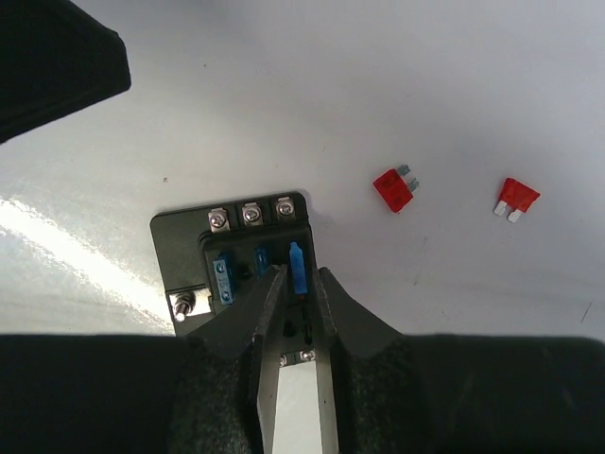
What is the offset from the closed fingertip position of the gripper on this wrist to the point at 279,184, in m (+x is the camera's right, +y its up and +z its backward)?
(-0.006, 0.039, -0.024)

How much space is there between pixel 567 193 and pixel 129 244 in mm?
224

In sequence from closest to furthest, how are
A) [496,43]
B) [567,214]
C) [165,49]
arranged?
[165,49] < [496,43] < [567,214]

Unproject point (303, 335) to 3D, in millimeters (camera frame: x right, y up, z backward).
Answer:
(-1, -48, -169)

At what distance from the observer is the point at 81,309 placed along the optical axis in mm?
171

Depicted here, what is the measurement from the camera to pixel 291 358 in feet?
0.594

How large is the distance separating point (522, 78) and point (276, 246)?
0.146 m

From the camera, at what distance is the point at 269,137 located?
0.168 m

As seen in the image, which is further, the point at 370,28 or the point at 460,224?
the point at 460,224

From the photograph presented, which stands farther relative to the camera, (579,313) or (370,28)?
(579,313)

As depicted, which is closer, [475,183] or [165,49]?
[165,49]

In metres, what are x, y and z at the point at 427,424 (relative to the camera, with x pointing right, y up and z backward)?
(0.010, -0.016, -0.029)

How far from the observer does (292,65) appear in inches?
6.45

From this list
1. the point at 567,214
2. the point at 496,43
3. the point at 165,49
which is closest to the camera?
the point at 165,49

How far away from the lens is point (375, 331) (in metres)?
0.081

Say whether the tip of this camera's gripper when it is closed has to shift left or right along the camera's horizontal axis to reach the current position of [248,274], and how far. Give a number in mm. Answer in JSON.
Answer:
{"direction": "left", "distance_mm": 19}

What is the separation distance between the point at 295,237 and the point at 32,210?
0.376 ft

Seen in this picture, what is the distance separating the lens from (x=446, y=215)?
7.43 inches

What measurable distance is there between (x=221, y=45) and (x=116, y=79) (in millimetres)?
85

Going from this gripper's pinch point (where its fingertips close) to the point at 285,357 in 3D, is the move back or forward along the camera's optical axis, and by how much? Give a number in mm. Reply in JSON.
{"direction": "forward", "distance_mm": 29}

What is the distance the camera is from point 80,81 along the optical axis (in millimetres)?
80

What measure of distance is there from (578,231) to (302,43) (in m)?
0.177

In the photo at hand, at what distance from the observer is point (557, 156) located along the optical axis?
7.54 inches

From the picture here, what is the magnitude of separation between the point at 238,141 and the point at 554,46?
16.0cm

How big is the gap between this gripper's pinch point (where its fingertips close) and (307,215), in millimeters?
35

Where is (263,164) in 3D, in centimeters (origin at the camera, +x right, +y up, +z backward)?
(-1.9, 3.0, -17.0)

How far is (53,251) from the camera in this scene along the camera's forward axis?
6.45 inches
